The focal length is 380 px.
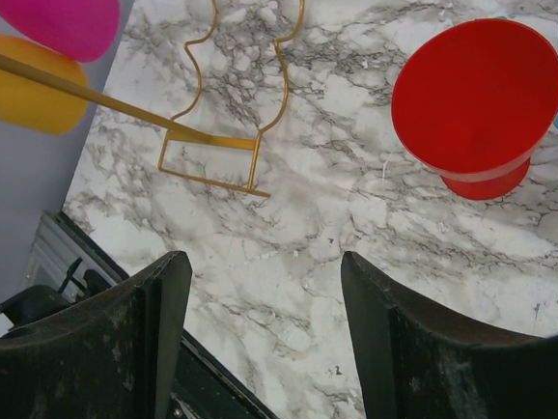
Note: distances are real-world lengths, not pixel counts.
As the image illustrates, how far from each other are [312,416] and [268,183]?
0.882 ft

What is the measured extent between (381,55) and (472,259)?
9.00 inches

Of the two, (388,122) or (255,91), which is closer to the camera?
(388,122)

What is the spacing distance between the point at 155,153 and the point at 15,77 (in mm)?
268

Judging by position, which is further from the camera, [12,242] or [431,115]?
[12,242]

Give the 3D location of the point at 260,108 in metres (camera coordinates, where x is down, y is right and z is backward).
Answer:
(-0.129, -0.024, -0.484)

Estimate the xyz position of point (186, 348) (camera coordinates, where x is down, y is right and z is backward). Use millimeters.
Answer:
(190, -127, -517)

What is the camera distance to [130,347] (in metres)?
0.090

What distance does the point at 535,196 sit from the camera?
320mm

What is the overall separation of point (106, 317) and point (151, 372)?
3.0cm

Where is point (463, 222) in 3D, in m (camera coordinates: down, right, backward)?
(0.012, 0.171, -0.348)

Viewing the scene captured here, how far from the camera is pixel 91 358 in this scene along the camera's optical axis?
2.81 inches

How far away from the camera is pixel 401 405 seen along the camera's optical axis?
0.075 metres

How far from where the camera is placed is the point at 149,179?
23.08 inches

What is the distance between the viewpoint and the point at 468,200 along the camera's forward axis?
0.347m

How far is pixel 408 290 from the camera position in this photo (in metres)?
0.100

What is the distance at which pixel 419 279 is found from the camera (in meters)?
0.364

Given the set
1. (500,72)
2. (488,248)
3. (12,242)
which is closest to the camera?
(500,72)

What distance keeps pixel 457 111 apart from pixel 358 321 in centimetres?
17.7

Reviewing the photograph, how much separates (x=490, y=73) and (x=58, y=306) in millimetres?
535

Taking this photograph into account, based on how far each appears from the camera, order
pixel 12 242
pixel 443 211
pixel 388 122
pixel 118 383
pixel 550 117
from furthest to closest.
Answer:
pixel 12 242 → pixel 388 122 → pixel 443 211 → pixel 550 117 → pixel 118 383

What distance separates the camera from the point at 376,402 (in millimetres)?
96

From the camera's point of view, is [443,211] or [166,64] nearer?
[443,211]
